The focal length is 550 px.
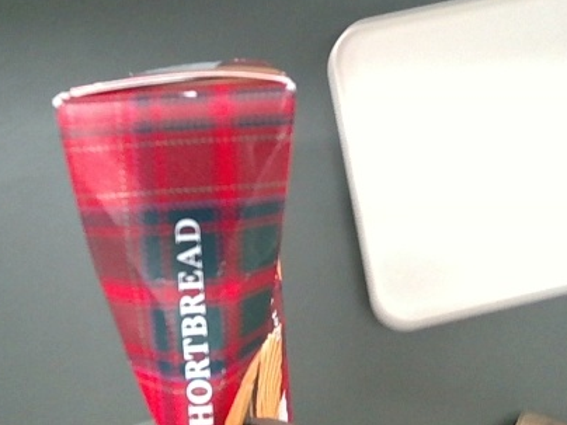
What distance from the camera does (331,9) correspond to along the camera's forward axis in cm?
45.0

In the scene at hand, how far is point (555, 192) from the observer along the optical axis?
0.495 m

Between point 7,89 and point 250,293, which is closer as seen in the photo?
point 250,293

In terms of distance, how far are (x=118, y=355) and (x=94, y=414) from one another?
6.0 centimetres

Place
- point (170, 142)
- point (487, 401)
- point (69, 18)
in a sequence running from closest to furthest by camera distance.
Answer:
point (170, 142), point (69, 18), point (487, 401)

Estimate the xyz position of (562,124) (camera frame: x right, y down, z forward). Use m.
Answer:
(0.242, -0.077, 0.486)

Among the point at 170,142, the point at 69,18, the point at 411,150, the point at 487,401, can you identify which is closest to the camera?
the point at 170,142

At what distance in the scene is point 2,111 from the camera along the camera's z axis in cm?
43.2

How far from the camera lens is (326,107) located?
0.462 meters

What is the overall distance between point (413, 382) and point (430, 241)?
0.441ft

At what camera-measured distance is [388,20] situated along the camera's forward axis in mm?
455

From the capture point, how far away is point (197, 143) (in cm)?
8.3

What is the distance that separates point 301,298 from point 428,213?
134mm

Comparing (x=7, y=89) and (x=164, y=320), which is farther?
(x=7, y=89)

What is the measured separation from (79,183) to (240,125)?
29 millimetres

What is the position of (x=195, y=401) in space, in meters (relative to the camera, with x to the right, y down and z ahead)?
(-0.016, 0.034, 0.096)

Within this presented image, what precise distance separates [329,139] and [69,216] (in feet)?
0.754

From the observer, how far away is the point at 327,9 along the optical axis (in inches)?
17.72

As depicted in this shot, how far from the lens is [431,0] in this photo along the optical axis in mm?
459

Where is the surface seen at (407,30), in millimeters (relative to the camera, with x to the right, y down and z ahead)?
(103, -152, 458)

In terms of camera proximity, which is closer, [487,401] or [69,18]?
[69,18]

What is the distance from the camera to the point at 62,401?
475mm

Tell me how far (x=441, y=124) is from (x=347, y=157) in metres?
0.086
